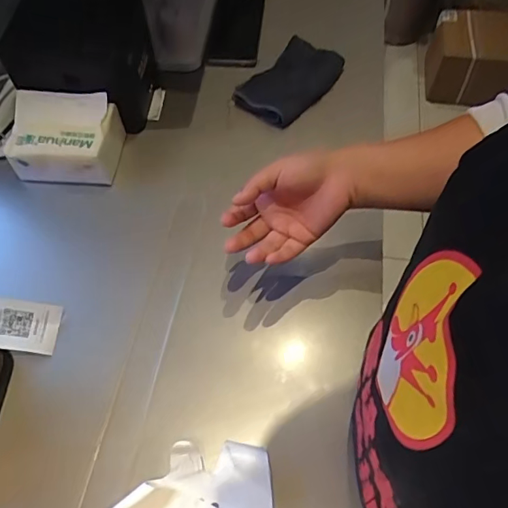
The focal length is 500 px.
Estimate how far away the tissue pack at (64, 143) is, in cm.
63.0
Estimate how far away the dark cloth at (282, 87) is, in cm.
70.3
